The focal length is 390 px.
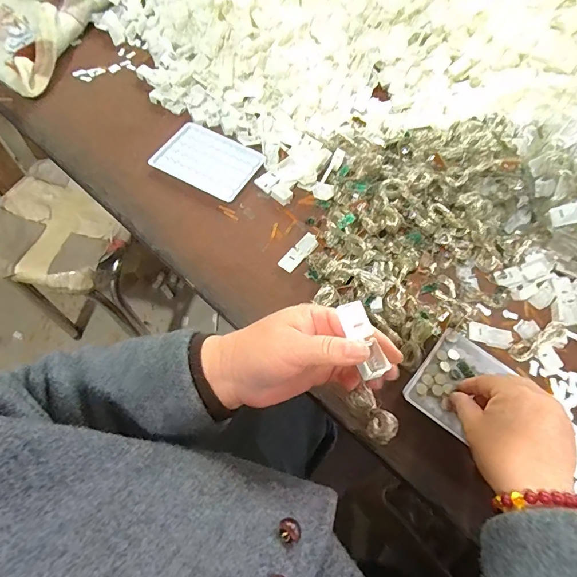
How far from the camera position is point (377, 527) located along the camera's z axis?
3.271 ft

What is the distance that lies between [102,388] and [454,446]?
0.32 metres

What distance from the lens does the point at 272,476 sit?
0.29 m

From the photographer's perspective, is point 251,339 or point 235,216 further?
point 235,216

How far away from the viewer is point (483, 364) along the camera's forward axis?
0.40 m

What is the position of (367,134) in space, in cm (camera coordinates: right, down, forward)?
(11.0, -21.4, 54.6)

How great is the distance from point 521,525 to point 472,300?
244mm

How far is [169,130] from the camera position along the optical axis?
567mm

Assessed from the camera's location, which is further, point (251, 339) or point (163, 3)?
point (163, 3)

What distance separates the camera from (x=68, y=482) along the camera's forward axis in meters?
0.23

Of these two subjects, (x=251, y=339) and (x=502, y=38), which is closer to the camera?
(x=251, y=339)

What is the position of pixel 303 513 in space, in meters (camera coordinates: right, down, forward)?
(0.010, 0.146, 0.254)

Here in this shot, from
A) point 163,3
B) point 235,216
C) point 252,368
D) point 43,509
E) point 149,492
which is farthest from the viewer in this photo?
point 163,3

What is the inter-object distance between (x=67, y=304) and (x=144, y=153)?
966 millimetres

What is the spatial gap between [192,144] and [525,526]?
54.7cm

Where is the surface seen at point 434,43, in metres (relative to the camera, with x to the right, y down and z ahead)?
(0.228, -0.385, 0.614)

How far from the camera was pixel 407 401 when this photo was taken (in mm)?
381

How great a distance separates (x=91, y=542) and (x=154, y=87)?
0.60 meters

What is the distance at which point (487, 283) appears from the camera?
1.485ft

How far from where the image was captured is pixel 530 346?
1.370 feet

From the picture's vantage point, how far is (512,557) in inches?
9.84

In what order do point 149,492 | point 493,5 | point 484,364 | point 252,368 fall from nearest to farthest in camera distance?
point 149,492 < point 252,368 < point 484,364 < point 493,5

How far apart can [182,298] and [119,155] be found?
31.25 inches
